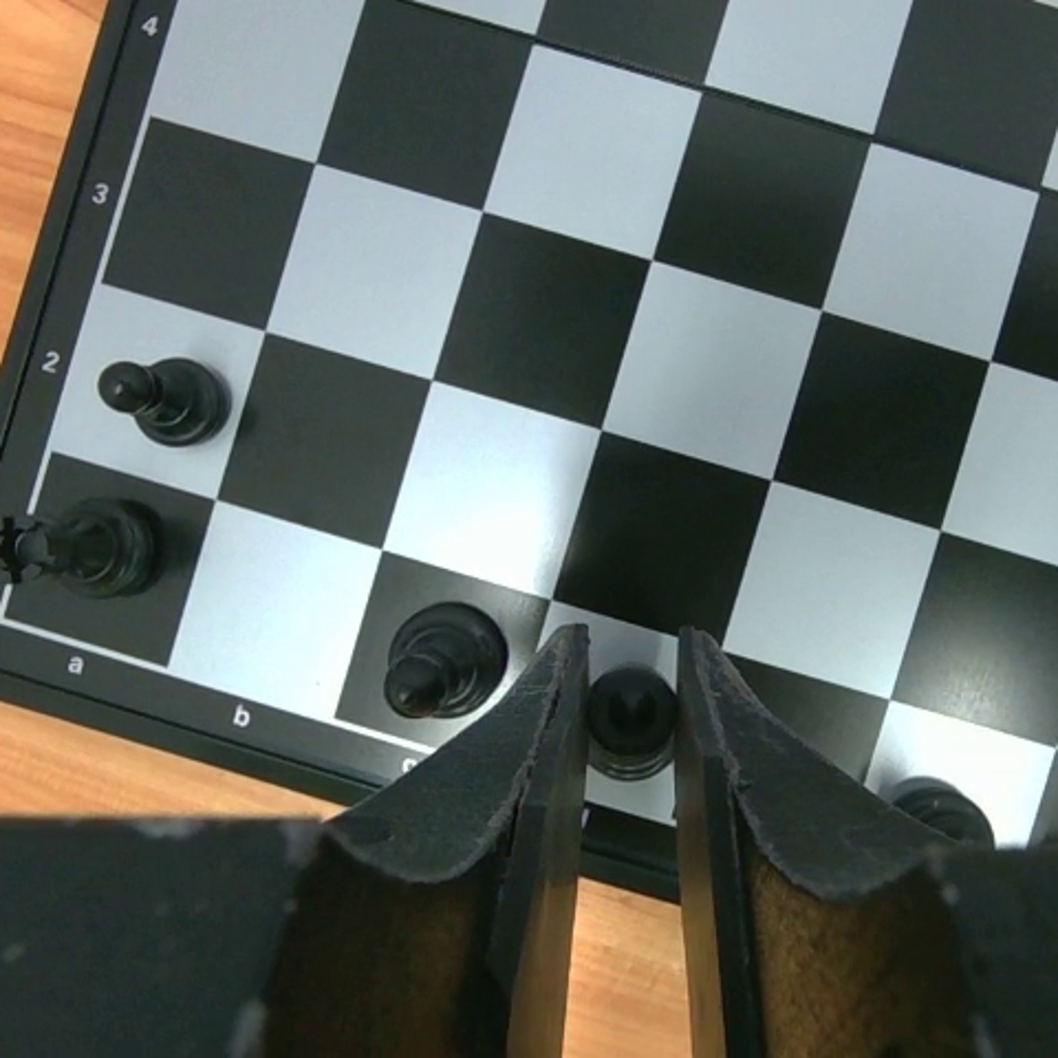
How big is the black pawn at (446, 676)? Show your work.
Actual size: about 2.0 cm
Opposite edges: (446, 602), (446, 717)
Size in pixels = 717 - 602 = 115 px
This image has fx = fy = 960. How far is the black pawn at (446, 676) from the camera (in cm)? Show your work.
Depth = focal length * actual size / size in pixels = 960 * 2.0 / 115 = 16.7 cm
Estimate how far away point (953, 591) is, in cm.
17.0
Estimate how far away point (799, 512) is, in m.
0.170
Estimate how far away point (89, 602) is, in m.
0.171
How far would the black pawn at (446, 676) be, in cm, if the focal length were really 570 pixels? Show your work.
Depth = focal length * actual size / size in pixels = 570 * 2.0 / 115 = 9.9 cm
